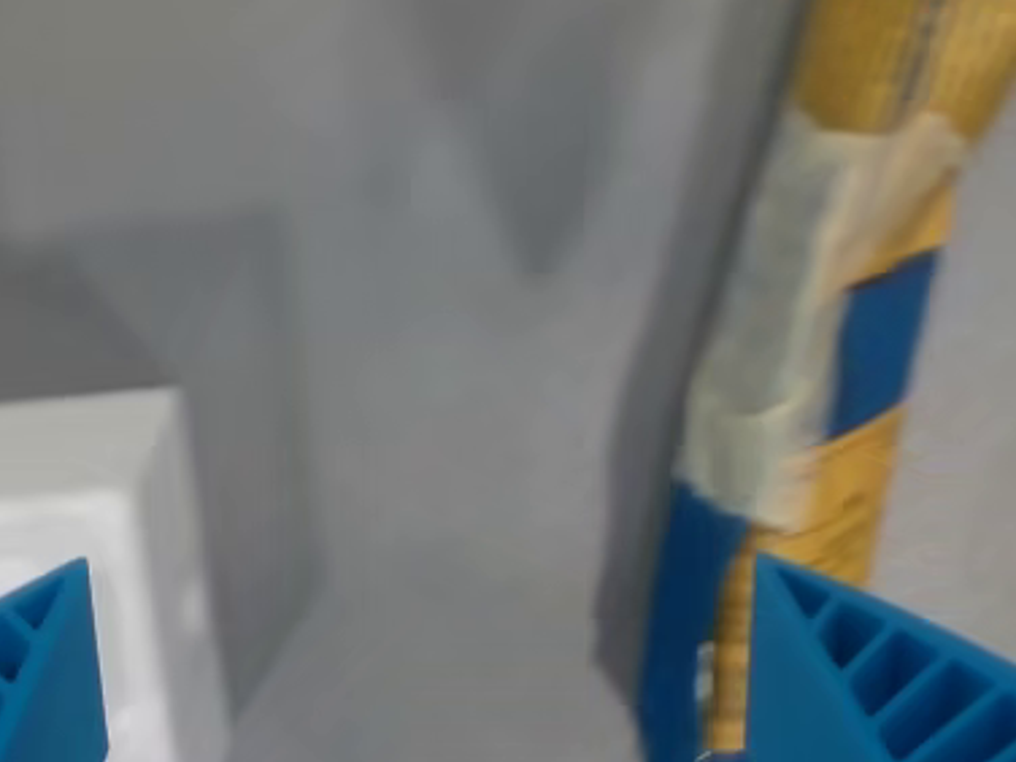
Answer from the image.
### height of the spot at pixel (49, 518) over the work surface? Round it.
0.05m

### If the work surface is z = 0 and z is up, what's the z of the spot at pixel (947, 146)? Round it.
0.03m

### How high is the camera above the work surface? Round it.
0.26m

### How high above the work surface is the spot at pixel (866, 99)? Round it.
0.03m

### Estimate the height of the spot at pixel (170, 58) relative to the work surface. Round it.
0.00m

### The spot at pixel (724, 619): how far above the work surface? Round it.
0.04m

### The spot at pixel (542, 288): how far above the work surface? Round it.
0.00m

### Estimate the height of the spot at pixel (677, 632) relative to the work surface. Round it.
0.03m

